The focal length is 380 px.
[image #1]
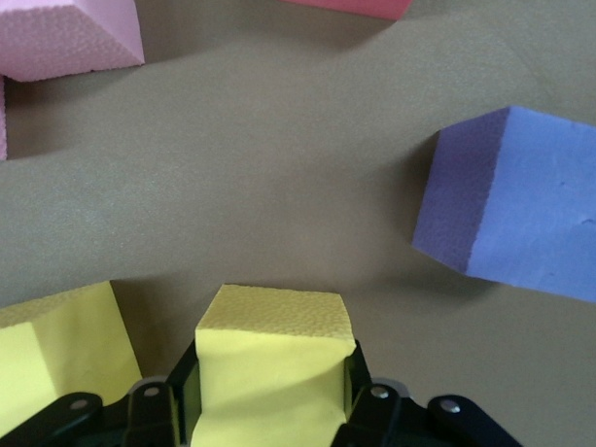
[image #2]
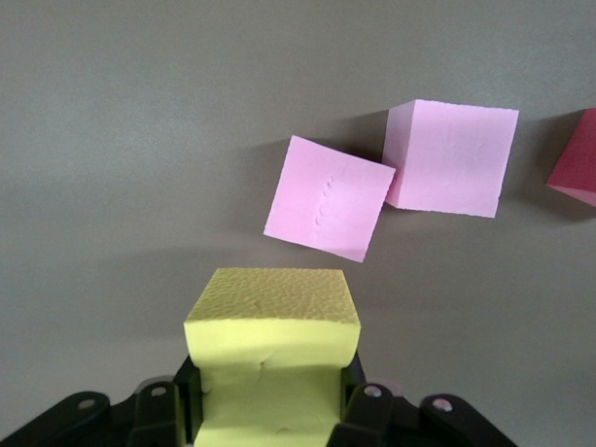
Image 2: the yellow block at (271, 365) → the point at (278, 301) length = 0.024 m.
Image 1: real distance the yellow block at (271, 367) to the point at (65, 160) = 0.141 m.
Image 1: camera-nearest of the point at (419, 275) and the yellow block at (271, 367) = The yellow block at (271, 367).
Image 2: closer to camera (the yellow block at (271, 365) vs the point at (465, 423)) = The point at (465, 423).
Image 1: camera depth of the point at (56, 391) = 0.135 m.
